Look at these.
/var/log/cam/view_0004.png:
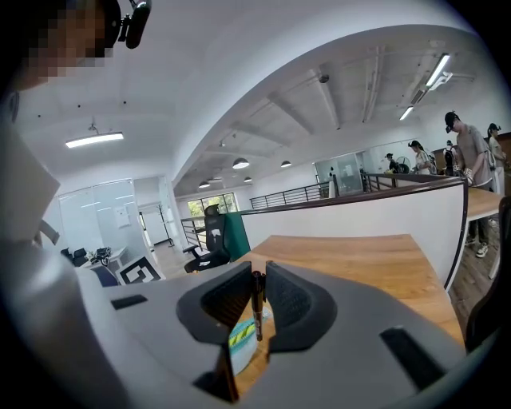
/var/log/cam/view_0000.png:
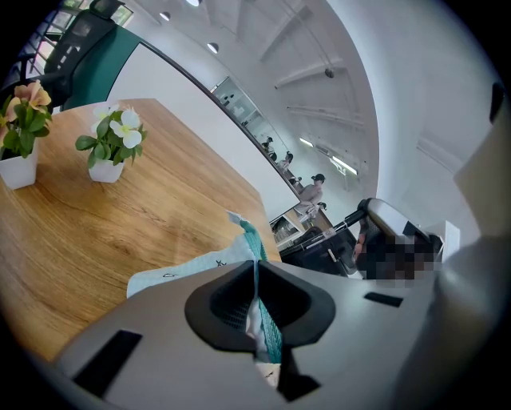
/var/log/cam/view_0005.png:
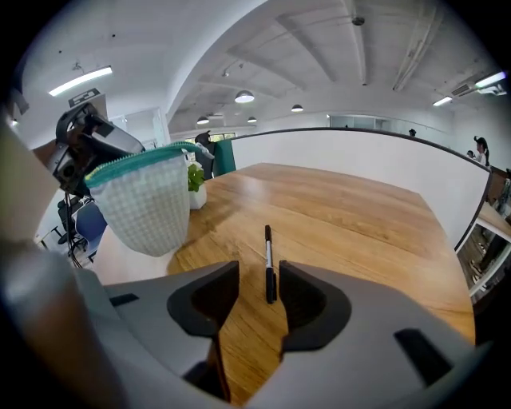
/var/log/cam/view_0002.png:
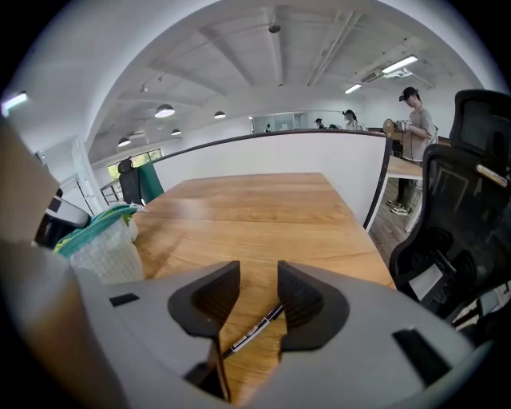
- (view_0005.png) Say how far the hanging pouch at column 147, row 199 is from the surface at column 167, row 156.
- Roughly 6 cm in a straight line.
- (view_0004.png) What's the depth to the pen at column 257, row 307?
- Close to 10 cm.
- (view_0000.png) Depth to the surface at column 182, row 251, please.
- Around 23 cm.
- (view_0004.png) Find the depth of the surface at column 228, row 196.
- About 578 cm from the camera.
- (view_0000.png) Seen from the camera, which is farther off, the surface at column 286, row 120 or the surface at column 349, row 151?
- The surface at column 286, row 120 is farther.
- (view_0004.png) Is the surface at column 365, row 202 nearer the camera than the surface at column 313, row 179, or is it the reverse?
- Pretty sure it's the surface at column 365, row 202.
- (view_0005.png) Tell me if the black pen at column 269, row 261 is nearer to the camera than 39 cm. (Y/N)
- Y
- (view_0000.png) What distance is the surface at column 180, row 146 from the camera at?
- Roughly 44 cm.
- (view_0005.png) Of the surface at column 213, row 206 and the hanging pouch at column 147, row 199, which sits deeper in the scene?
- The surface at column 213, row 206 is farther.
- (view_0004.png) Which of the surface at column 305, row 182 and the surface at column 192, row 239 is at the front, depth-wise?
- The surface at column 192, row 239 is closer.
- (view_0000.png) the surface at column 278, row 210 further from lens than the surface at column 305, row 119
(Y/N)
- N
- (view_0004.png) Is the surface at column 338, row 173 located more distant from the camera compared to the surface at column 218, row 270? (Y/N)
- Y
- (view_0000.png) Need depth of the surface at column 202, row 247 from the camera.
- I'd estimate 28 cm.
